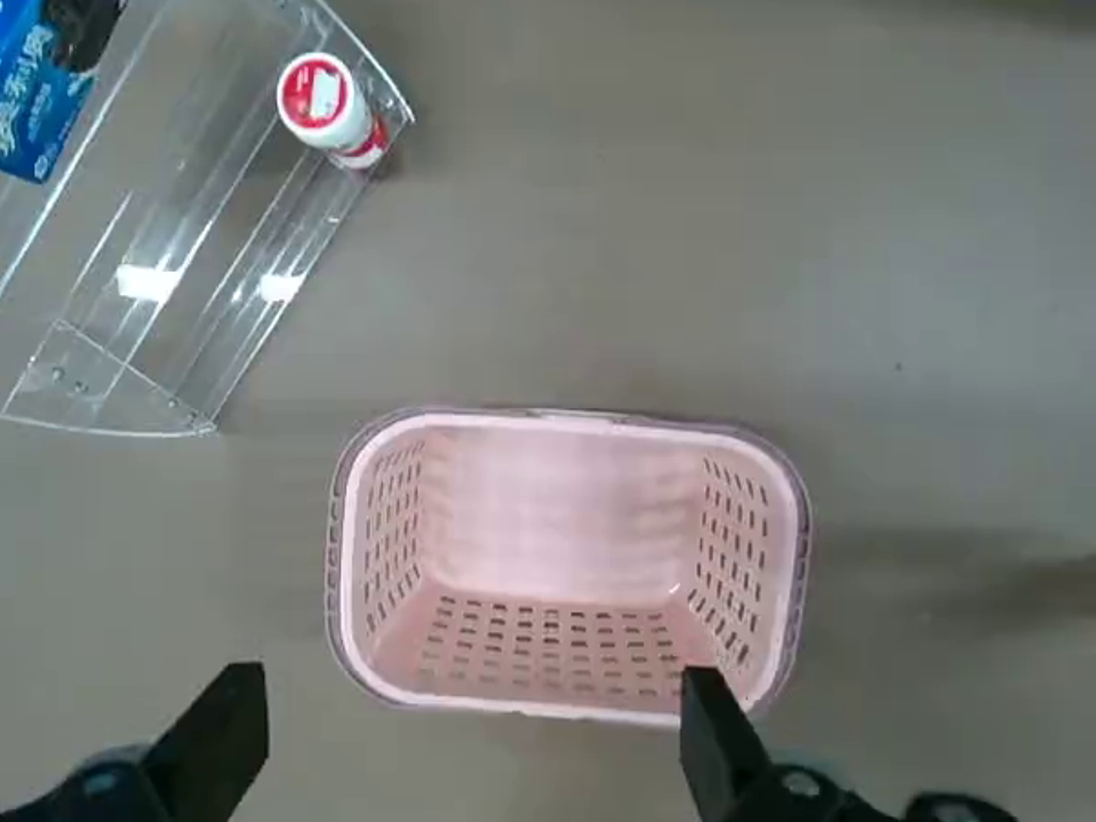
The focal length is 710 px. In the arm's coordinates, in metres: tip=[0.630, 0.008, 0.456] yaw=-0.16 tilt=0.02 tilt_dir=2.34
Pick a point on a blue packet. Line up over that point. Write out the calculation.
Blue packet: at (11, 101)
Where the gripper would land: (523, 446)
Gap right in the image ≈ -0.249 m
Gap up in the image ≈ 0.200 m
Image right, in the arm's axes = (cos(yaw), sin(yaw)) = (cos(-0.16), sin(-0.16)) = (0.987, -0.159)
Image up, in the arm's axes = (-sin(yaw), cos(yaw)) = (0.159, 0.987)
Move = gap right × image right + gap up × image up = -0.249 × (0.987, -0.159) + 0.200 × (0.159, 0.987) = (-0.214, 0.237) m
Goal = tip + move = (0.630, 0.008) + (-0.214, 0.237) = (0.416, 0.245) m
Distance to move = √((-0.214)² + 0.237²) = 0.319 m
Already lined up (within 0.02 m)? 0.319 ≥ 0.02, so no
